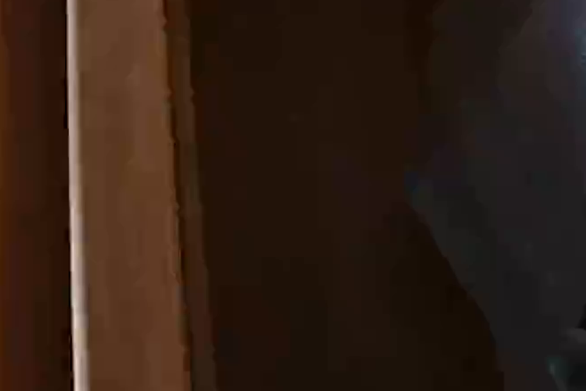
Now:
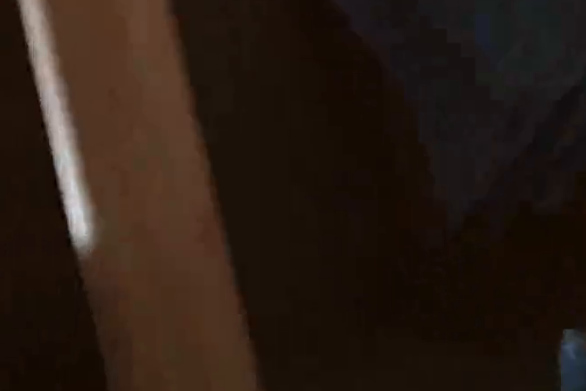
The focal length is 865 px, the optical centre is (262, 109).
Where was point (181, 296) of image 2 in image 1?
[137, 314]
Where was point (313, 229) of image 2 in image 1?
out of view
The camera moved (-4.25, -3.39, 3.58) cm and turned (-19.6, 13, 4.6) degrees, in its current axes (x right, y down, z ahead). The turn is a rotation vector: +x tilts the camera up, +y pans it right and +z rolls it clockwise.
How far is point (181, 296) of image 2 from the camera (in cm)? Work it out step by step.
Match in image 1: (137, 314)
Lens distortion: small
Corrected for the turn = (137, 314) rotated by (19.6, -13, -4.6) degrees = (-64, 34)
Shift in y = 34 - 296 = -262 px
Pixels from centre = 34 - 109 = -75 px
Depth = (focal length * move down - pixels from centre * move ahead) / shift = (865 * (-3.39) - (-75) * 3.58) / (-262) = (-2932.35 - (-268.5)) / (-262) = -2663.85 / (-262) = 10.2 cm
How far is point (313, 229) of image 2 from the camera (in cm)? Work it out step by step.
Match in image 1: out of view, so can't triangulate
Depth ≈ 42.9 cm
